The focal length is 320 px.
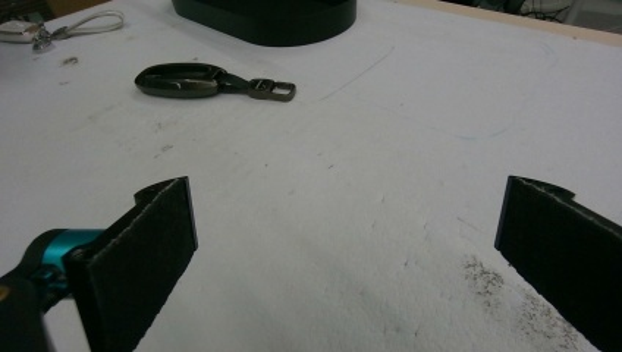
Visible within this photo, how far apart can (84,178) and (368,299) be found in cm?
21.3

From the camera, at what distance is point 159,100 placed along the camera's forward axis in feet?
0.957

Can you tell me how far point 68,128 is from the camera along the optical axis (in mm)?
273

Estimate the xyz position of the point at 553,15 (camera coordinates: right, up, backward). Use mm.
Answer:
(1249, 823, -1626)

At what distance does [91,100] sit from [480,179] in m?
0.340

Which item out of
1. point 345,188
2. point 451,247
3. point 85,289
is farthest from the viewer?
point 345,188

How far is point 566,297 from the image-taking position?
73 mm

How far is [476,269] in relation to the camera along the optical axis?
15.7 centimetres

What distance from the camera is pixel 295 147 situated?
231mm

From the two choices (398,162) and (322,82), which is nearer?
(398,162)

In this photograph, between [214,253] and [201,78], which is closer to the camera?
[214,253]

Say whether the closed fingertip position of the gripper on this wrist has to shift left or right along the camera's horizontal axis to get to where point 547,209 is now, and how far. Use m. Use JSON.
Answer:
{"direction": "right", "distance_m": 0.049}

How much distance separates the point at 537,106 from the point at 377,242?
175mm

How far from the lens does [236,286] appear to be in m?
0.162

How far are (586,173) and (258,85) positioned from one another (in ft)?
0.790

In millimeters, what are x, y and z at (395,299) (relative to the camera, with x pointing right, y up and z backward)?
(40, -59, -150)

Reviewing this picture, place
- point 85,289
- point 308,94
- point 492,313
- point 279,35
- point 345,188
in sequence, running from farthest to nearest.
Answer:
1. point 279,35
2. point 308,94
3. point 345,188
4. point 492,313
5. point 85,289

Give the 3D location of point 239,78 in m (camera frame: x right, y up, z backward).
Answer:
(-0.063, 0.087, -0.285)

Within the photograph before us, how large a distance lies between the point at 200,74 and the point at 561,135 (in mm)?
285

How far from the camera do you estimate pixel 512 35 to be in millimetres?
318

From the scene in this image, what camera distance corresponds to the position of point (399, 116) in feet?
0.802

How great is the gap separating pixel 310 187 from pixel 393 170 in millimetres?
55

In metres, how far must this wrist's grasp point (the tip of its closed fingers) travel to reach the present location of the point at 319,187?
0.090

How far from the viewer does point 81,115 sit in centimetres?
28.6

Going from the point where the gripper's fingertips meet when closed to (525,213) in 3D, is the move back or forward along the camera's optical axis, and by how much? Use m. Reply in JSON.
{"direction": "back", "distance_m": 0.029}

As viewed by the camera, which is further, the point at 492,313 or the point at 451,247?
the point at 451,247

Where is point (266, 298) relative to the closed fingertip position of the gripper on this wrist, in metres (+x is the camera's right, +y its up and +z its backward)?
(-0.030, -0.054, -0.044)
